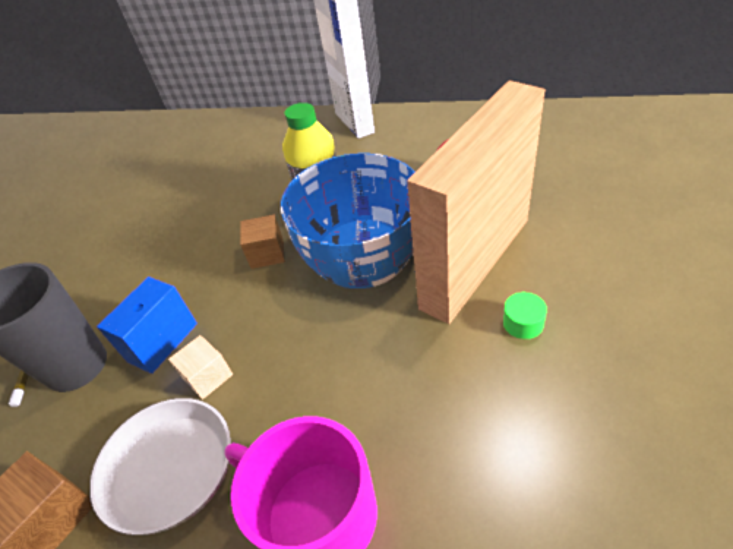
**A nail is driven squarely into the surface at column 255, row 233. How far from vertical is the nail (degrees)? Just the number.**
1

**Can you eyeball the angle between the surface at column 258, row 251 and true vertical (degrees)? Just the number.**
0

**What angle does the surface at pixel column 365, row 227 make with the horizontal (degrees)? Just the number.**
1

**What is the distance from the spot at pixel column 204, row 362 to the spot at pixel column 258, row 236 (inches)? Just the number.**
6

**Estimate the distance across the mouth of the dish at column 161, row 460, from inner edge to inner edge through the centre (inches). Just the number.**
4

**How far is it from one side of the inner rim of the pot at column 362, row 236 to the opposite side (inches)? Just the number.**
5

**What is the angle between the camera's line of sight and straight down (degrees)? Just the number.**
43

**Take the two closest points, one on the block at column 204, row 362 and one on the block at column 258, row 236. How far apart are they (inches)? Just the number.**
4

